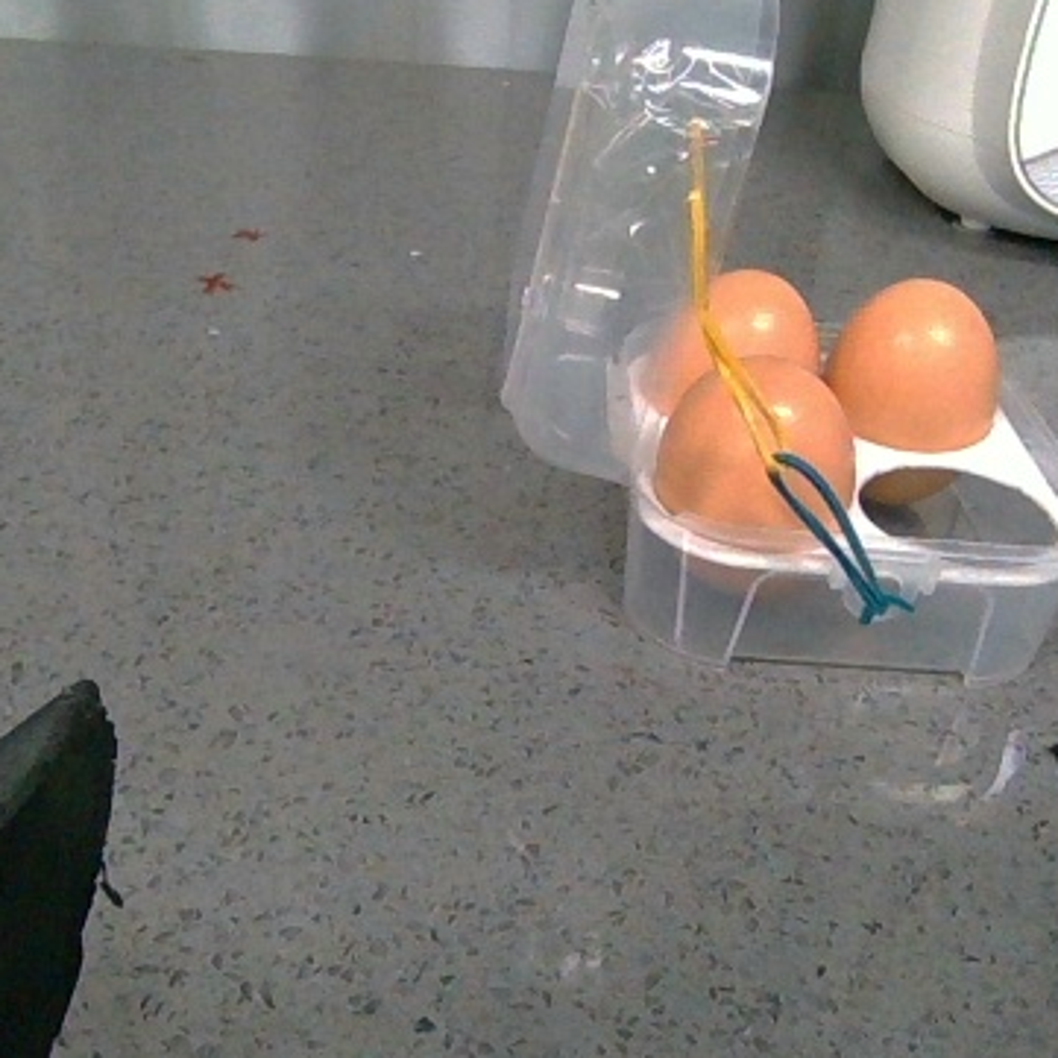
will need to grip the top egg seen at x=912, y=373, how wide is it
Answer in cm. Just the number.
4.0
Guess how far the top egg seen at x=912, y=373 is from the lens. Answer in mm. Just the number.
284
